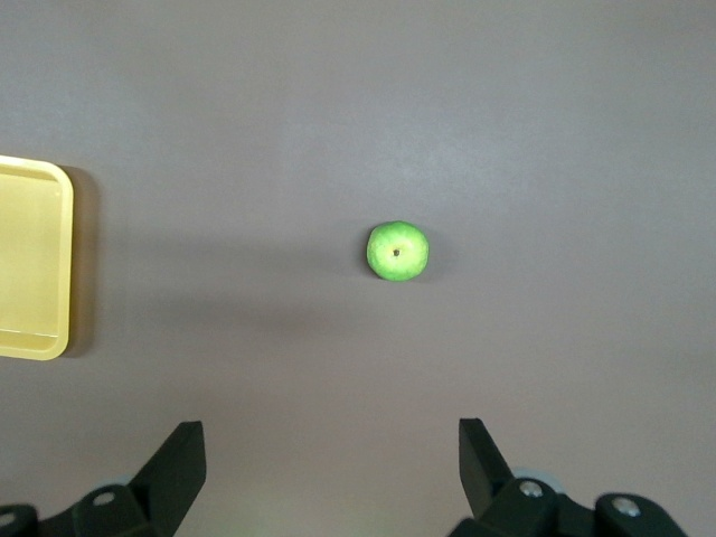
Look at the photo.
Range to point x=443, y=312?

~60.3 cm

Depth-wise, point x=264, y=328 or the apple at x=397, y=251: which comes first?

the apple at x=397, y=251

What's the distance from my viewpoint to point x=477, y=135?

~56.3 cm

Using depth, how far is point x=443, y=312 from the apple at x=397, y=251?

~13.5 cm

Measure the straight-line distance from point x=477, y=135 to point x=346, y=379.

~37.8 cm

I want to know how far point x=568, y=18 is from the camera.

~54.0 cm

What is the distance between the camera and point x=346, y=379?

~61.7 cm

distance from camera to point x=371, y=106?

~55.6 cm

